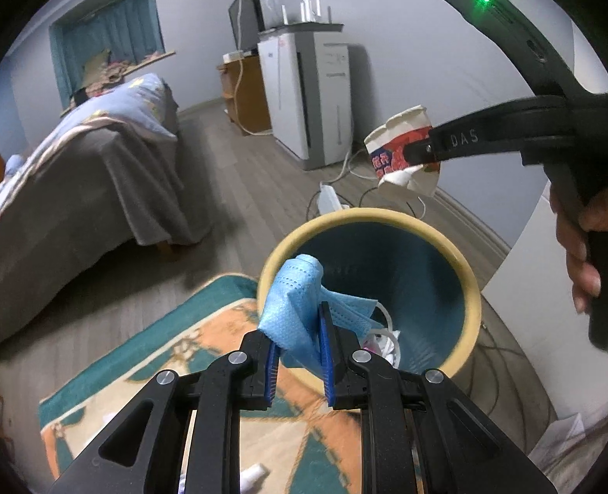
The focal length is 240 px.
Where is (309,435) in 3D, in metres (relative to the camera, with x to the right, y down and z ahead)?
(0.006, 0.175, 0.173)

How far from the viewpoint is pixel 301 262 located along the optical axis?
11.3 cm

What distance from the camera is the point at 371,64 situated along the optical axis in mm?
675

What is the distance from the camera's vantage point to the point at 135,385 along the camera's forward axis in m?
0.209

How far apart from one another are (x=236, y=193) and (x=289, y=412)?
2.744 feet

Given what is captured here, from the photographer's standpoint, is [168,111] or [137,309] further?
[168,111]

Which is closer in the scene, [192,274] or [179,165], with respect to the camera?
[192,274]

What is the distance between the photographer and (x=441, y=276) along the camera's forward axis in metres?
0.294

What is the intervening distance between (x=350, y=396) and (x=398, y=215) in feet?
1.002

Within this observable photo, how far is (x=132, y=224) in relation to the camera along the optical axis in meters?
0.476

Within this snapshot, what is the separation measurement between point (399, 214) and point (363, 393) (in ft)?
1.000

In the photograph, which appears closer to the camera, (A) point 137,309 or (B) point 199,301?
(B) point 199,301

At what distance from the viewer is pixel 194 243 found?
2.330ft

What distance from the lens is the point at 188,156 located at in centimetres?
128.9

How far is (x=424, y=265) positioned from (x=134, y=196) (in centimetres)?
62.2

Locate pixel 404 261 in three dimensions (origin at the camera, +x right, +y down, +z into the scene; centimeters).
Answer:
(15.9, 2.2, 35.4)

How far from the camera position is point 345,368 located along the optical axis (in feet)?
0.235

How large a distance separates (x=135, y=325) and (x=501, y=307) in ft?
3.198

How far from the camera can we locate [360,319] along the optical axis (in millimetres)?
133

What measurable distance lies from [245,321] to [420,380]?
0.767ft

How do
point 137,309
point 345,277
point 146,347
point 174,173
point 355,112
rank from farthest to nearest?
point 355,112 → point 174,173 → point 137,309 → point 345,277 → point 146,347

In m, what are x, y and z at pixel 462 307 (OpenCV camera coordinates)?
(0.191, 0.071, 0.238)

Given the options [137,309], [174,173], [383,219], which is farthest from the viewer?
[174,173]
